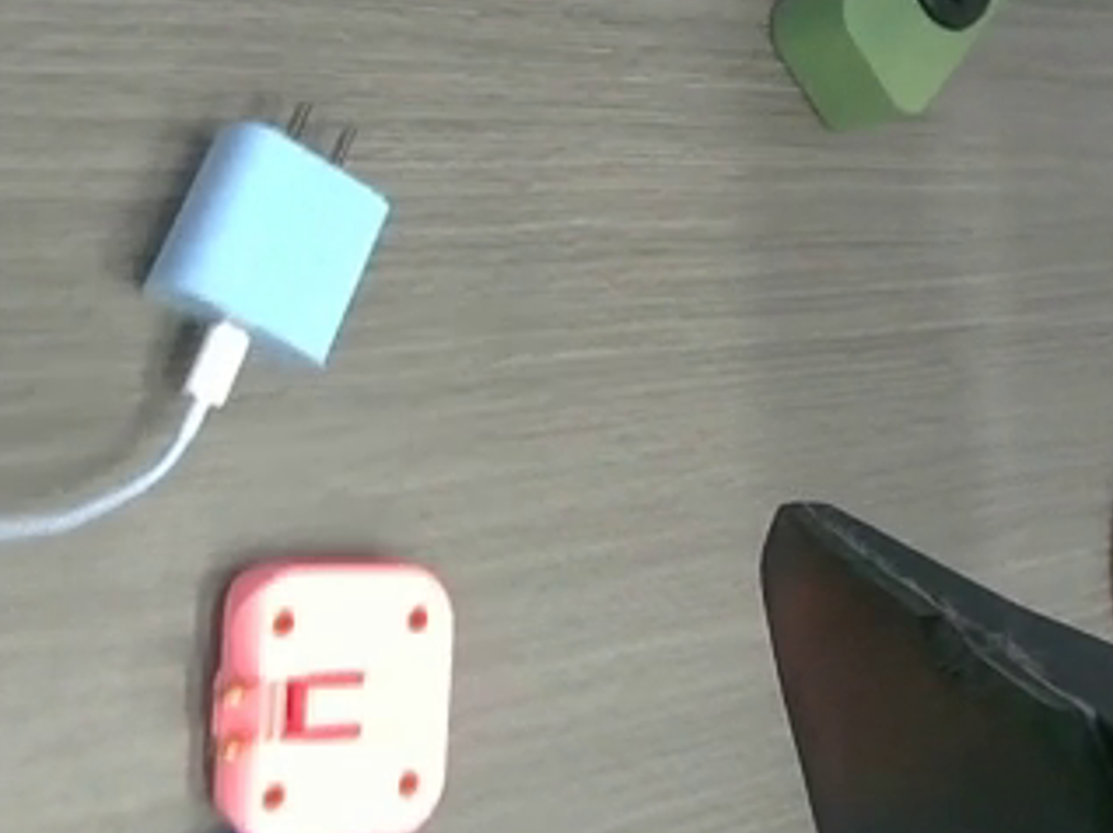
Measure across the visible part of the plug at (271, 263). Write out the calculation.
Real span ~ 4.4 cm
Edge pixels: (176, 217), (352, 302)
Span in pixels = sqrt((352 - 176)**2 + (302 - 217)**2) = 195 px
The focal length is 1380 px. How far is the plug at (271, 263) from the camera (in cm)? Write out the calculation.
Depth = focal length * real span / span in pixels = 1380 * 4.4 / 195 = 31.1 cm
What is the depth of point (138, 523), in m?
0.32
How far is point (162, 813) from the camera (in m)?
0.32
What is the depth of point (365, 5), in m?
0.34
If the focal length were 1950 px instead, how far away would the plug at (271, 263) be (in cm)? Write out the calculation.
Depth = focal length * real span / span in pixels = 1950 * 4.4 / 195 = 44.0 cm
